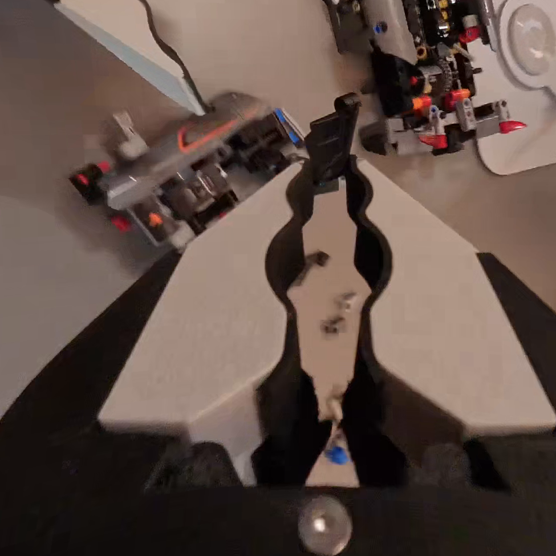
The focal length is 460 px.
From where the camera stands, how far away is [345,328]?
320 mm

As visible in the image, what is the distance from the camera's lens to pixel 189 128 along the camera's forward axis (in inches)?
9.34

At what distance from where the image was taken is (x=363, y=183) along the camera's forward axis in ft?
0.376

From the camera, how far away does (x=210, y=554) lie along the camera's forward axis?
0.175 ft

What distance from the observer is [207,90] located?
0.262 meters

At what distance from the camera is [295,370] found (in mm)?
81

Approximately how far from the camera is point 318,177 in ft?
0.460

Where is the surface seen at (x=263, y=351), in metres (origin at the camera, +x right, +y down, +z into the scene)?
(-0.002, 0.011, 0.077)

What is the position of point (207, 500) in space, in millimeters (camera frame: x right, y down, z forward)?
(-7, 24, 57)

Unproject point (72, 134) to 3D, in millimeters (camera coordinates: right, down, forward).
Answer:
(-103, -76, 238)

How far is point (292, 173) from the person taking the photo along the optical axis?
0.387ft

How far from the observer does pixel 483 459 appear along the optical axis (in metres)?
0.063
